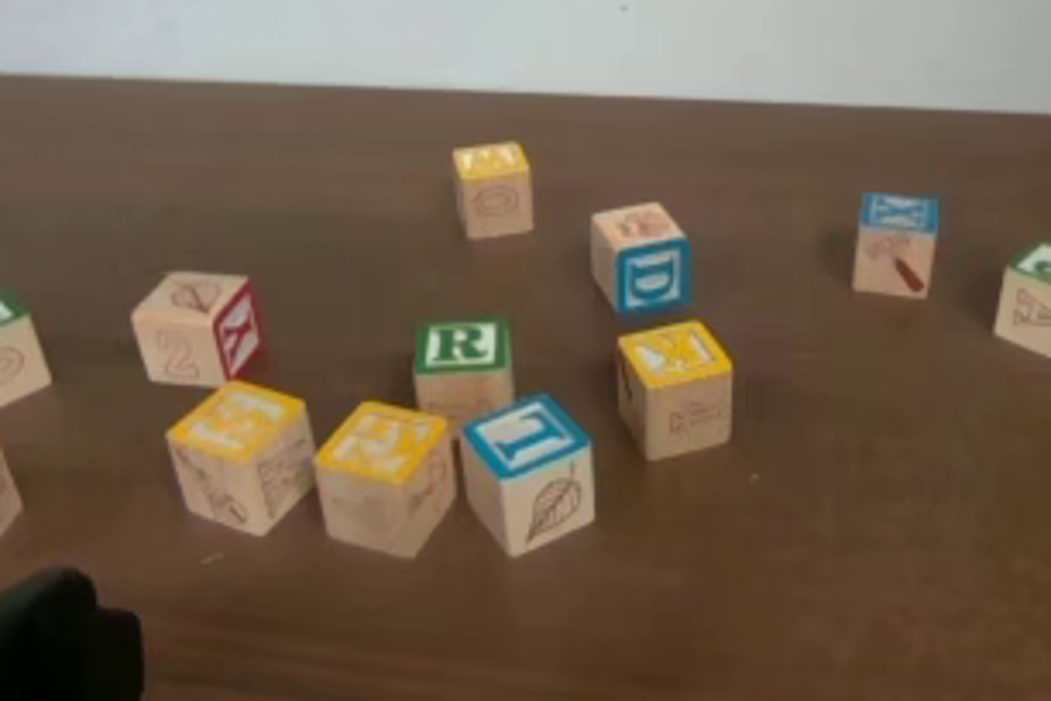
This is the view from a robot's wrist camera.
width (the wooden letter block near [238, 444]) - 4 cm
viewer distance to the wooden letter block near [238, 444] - 33 cm
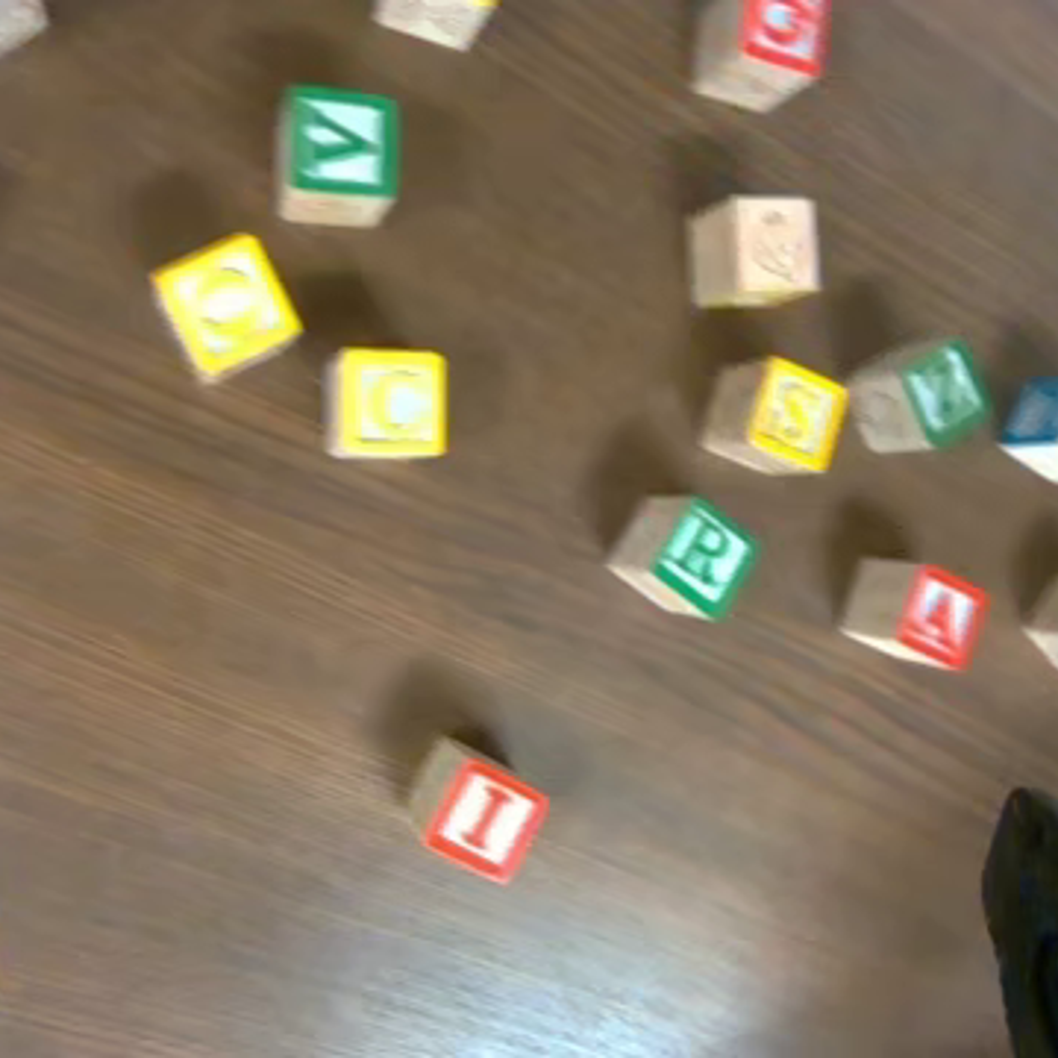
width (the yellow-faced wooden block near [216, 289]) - 3 cm
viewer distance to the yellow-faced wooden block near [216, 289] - 27 cm
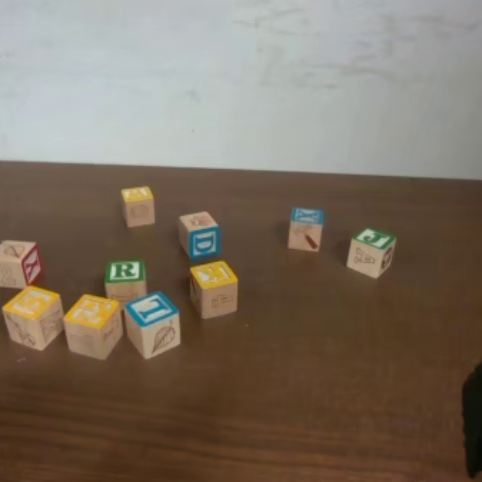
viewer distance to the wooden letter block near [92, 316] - 33 cm
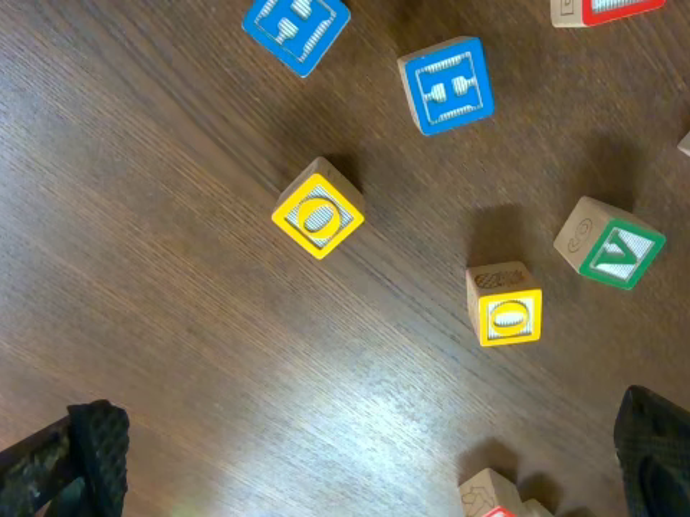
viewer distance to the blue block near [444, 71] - 18 cm
